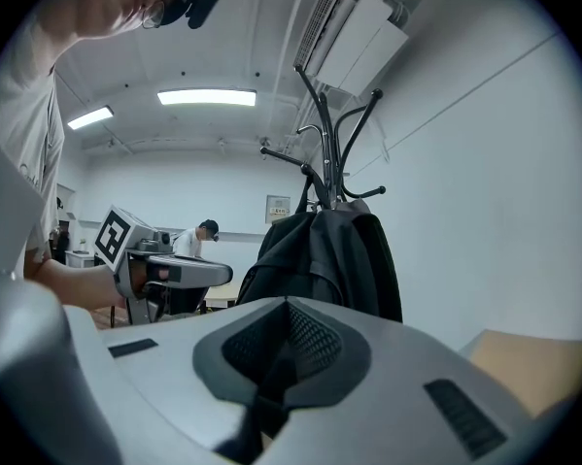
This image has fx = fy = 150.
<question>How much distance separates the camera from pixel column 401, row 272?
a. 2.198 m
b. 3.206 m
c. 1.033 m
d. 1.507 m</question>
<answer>c.</answer>
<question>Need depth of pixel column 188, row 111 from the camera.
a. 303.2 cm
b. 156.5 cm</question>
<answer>b.</answer>
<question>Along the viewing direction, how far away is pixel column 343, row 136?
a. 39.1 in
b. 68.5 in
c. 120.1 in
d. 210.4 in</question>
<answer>b.</answer>
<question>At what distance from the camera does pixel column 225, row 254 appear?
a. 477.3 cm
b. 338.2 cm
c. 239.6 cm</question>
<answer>c.</answer>
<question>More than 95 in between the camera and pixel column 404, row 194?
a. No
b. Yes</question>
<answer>a.</answer>
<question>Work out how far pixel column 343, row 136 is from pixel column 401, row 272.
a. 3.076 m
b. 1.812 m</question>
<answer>b.</answer>
